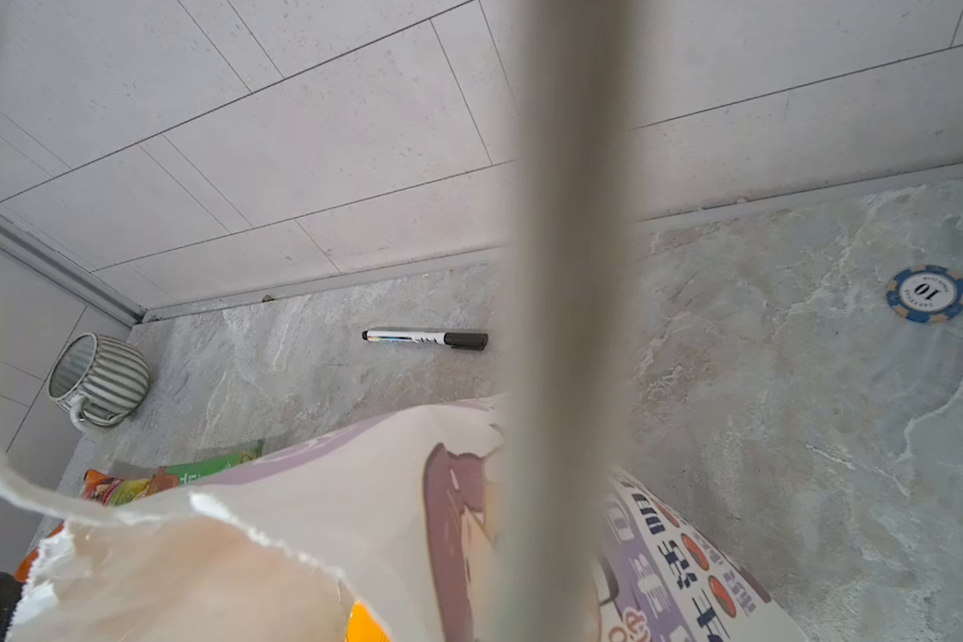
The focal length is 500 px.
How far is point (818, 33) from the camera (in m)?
0.316
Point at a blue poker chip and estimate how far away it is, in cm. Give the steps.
Position in the image: (927, 293)
Endpoints: (926, 264), (926, 323)
Apparent size = 323 - 264 = 59 px
Physical size ≈ 3.9 cm
Distance from the camera = focal length · physical size / apparent size = 500 · 3.9 / 59 = 33.1 cm
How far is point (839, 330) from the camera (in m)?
0.335
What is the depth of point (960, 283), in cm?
31.6
